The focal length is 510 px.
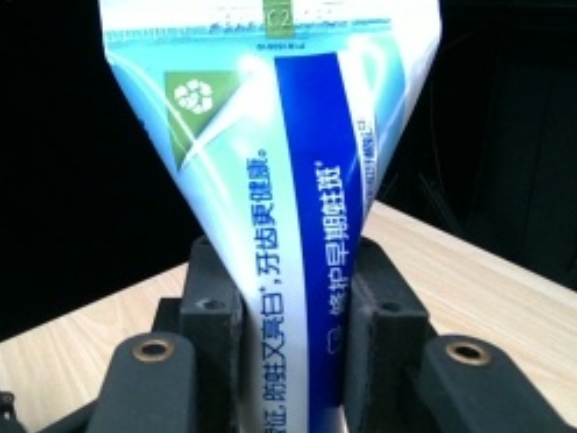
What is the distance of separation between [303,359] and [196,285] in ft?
0.072

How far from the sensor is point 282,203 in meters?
0.082

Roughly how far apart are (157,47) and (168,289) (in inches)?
17.92

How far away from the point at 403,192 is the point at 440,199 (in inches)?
4.38

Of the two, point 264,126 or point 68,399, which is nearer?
point 264,126

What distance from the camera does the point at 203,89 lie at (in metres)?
0.082

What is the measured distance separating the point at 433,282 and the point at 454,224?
1.122 m

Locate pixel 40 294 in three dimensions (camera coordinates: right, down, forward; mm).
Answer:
(-522, 164, 1010)

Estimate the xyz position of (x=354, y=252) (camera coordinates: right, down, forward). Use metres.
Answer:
(0.011, 0.006, 0.086)

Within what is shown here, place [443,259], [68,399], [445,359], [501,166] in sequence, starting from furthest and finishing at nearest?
[501,166] → [443,259] → [68,399] → [445,359]

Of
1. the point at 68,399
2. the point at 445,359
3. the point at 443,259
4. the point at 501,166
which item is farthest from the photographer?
the point at 501,166

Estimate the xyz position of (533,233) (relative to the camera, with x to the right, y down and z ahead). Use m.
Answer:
(0.637, 0.047, 1.399)

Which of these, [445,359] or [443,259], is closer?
[445,359]

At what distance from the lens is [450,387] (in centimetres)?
6.5

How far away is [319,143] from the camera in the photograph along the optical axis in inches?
3.26

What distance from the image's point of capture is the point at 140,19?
0.082 m

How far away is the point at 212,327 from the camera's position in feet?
0.246

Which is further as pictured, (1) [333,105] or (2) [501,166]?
(2) [501,166]

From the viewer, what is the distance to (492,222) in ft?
4.875

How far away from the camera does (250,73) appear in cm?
8.3

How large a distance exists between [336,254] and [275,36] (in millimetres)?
37

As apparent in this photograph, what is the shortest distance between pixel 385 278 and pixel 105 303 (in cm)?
46.9

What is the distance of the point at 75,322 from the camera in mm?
480
